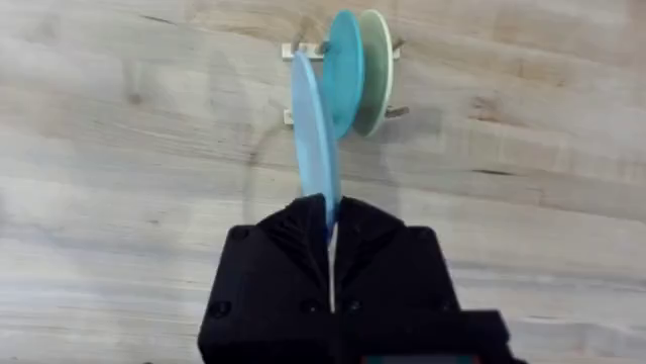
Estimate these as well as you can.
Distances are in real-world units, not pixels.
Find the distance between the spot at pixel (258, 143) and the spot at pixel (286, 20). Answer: Approx. 133 millimetres
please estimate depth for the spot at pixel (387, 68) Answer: Approx. 294 millimetres
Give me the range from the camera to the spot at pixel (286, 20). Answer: Approx. 393 millimetres
